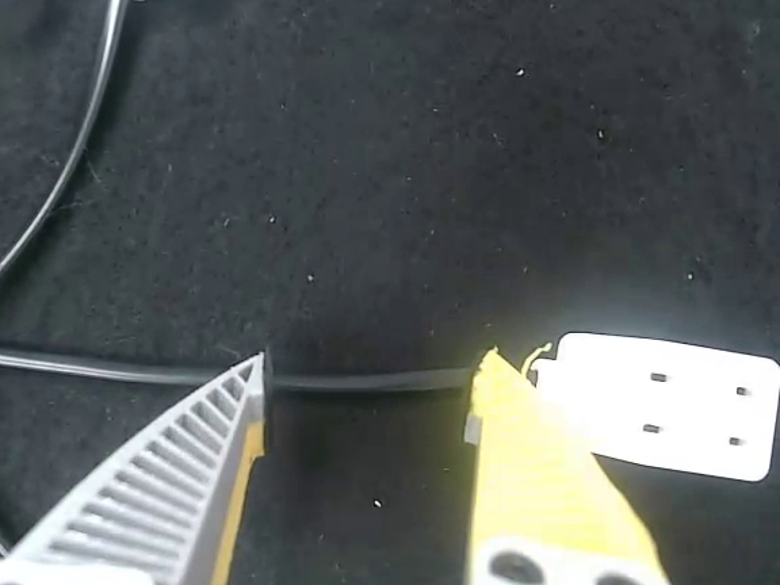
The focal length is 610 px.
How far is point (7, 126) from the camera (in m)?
0.14
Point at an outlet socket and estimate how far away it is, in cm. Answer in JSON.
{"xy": [665, 404], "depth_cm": 14.3}
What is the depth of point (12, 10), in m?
0.14
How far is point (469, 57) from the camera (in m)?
0.17
